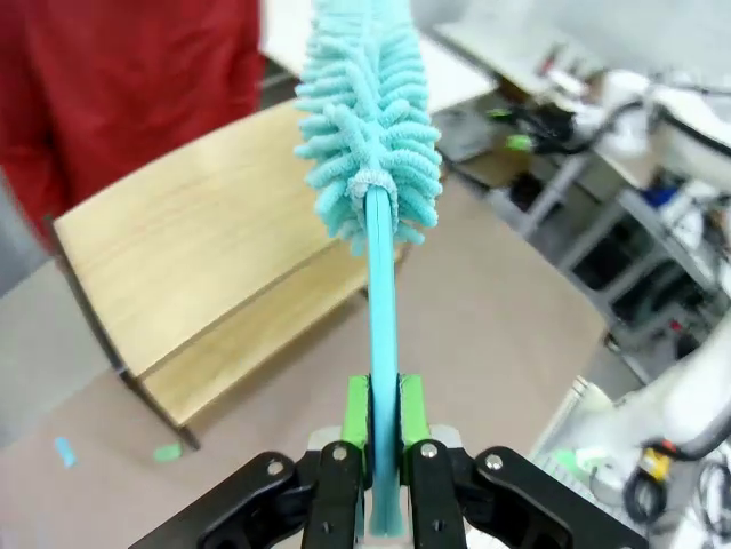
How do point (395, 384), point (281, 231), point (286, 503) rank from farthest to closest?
point (281, 231)
point (395, 384)
point (286, 503)

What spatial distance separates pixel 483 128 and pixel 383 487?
9.470 ft

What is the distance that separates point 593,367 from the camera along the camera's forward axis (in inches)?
75.86

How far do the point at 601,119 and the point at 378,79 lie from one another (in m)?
0.746

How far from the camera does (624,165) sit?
57.60 inches

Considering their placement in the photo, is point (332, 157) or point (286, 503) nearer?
point (286, 503)

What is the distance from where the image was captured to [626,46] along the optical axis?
90.42 inches

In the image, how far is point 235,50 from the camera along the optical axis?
58.5 centimetres

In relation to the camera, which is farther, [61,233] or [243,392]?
[243,392]

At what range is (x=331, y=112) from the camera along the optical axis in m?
0.152

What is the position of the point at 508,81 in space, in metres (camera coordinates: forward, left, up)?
(2.765, -1.026, 1.510)

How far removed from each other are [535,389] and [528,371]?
0.128ft

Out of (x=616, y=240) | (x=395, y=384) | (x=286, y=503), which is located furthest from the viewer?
(x=616, y=240)

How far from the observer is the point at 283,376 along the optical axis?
0.657 meters

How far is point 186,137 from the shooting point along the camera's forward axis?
0.616 m

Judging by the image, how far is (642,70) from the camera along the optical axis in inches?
91.19

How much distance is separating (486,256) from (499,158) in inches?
75.70

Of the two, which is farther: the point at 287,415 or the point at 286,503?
the point at 287,415

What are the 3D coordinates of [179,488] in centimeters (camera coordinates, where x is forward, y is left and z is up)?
(52.3, 28.9, -30.9)

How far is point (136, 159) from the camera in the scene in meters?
0.568

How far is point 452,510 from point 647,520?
3.593 ft

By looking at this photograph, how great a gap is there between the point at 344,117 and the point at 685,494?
116.7cm

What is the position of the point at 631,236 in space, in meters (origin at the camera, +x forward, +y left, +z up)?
(2.322, -1.674, 0.300)
